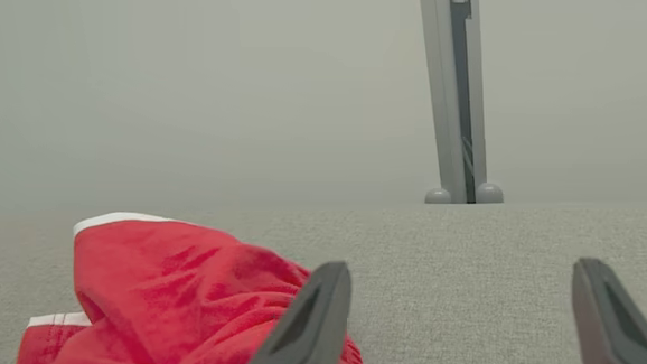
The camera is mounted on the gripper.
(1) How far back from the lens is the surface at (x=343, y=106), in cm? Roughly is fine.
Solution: I'd say 77 centimetres.
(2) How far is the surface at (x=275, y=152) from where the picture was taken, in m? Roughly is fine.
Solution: The surface at (x=275, y=152) sits about 0.83 metres away.
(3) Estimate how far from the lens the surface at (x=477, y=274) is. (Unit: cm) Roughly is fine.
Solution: Approximately 36 centimetres.
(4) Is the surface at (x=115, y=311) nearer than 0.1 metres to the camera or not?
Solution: no
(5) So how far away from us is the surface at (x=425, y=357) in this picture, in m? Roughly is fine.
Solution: That's 0.29 metres.
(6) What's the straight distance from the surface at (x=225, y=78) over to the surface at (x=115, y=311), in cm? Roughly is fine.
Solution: About 57 centimetres.
